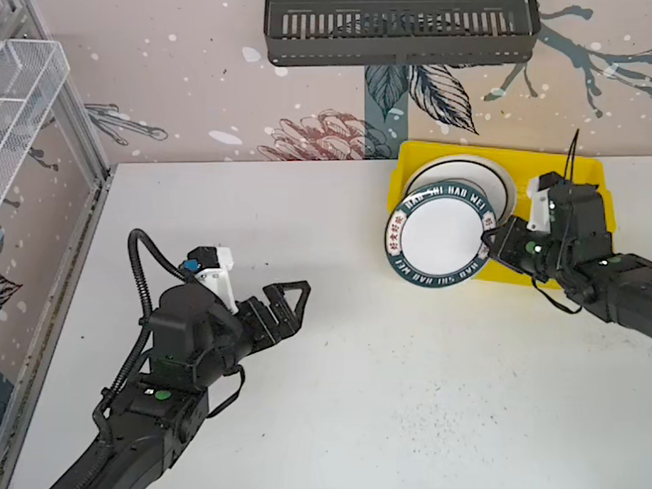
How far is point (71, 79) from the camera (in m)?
1.14
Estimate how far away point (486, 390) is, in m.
0.94
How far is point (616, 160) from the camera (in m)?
1.25
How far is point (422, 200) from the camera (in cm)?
101.2
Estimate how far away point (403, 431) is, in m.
0.89
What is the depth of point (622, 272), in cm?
68.1
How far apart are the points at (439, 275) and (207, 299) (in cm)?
40.0
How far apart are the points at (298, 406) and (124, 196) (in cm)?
59.7
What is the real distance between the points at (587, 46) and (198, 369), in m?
0.87
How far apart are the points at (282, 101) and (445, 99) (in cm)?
31.5
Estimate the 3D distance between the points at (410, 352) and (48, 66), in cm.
69.6
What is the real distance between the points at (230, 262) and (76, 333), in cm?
39.5
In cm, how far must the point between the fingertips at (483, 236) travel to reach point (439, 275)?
9.2
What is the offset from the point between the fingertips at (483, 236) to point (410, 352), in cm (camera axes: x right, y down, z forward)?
-11.0, 18.6, 3.5
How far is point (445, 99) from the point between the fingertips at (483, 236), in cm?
36.0
